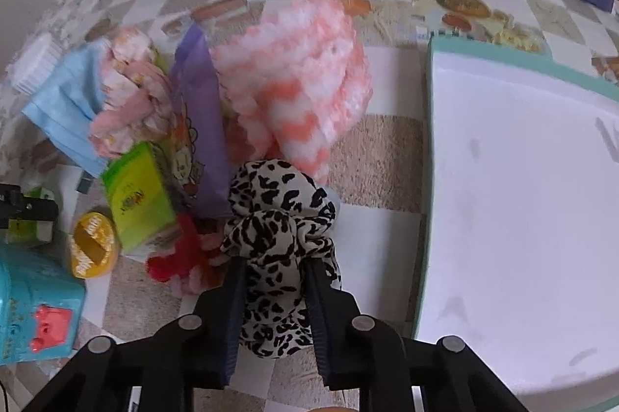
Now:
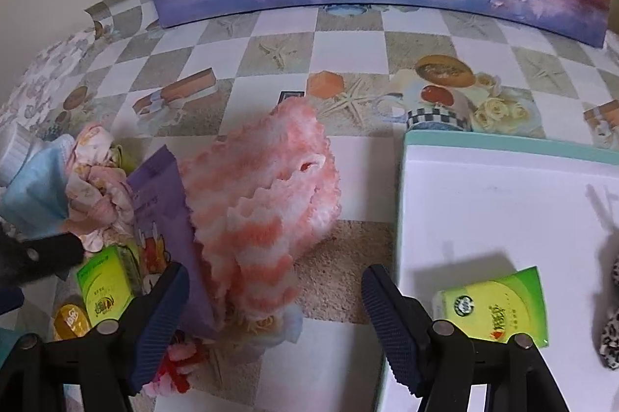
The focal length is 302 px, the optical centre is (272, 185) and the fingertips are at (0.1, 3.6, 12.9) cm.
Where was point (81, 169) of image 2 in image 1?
[119, 65]
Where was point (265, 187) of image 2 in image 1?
[297, 64]
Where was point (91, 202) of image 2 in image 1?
[128, 94]
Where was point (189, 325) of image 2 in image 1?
[222, 205]
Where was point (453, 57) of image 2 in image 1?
out of view
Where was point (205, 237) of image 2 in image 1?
[240, 108]
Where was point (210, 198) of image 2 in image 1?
[243, 75]
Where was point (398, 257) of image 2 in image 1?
[431, 143]
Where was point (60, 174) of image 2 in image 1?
[94, 76]
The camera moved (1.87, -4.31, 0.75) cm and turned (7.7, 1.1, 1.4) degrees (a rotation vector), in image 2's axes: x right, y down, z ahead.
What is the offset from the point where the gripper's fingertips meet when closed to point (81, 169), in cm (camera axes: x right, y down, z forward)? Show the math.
In image 1: (119, 65)
Lens distortion: too large to triangulate
Depth: about 16.9 cm
Right of the camera: about -12.5 cm
Down from the camera: about -1.1 cm
Offset = (right, down, depth) - fingertips = (-12.5, -1.1, 16.9) - (0.1, 3.6, 12.9) = (-12.6, -4.7, 4.0) cm
If I closed now, would that point be between the fingertips? no
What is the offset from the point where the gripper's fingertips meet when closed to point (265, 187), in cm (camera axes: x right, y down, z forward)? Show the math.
In image 1: (297, 64)
Lens distortion: too large to triangulate
Depth: about 14.5 cm
Right of the camera = (x - centre x) * depth / focal length = (265 - 272) * 14.5 / 302 = -0.3 cm
Down from the camera = (y - centre y) * depth / focal length = (187 - 185) * 14.5 / 302 = 0.1 cm
Offset = (right, down, depth) - fingertips = (-0.3, 0.1, 14.5) - (0.1, 3.6, 12.9) = (-0.4, -3.5, 1.6) cm
If I closed now, would that point be between the fingertips? no
